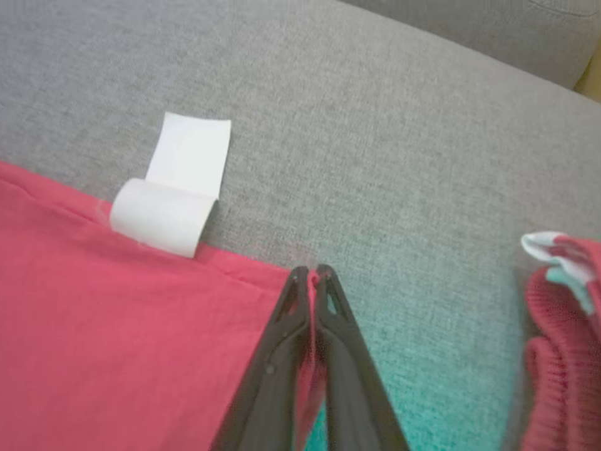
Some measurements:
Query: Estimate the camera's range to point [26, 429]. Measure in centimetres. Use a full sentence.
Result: The depth of point [26, 429] is 7.5 centimeters.
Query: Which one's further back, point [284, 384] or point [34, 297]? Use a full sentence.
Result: Of point [284, 384] and point [34, 297], the one farther from the camera is point [34, 297].
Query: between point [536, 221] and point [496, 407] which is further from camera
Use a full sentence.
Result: Seen from the camera, of point [536, 221] and point [496, 407] the further one is point [536, 221].
